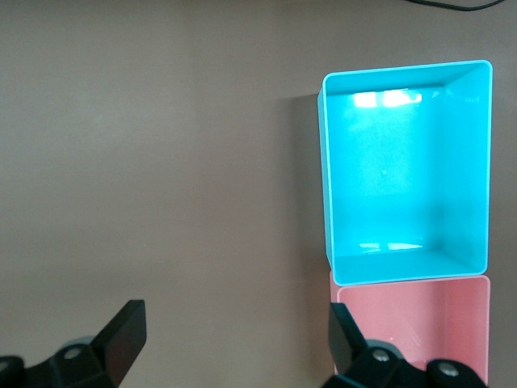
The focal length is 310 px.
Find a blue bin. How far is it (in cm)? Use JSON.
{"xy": [405, 131], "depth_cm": 55.2}
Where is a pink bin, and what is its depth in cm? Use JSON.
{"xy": [435, 318], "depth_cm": 60.0}
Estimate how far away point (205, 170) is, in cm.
56.2
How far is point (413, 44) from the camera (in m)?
0.53
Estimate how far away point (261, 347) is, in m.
0.61
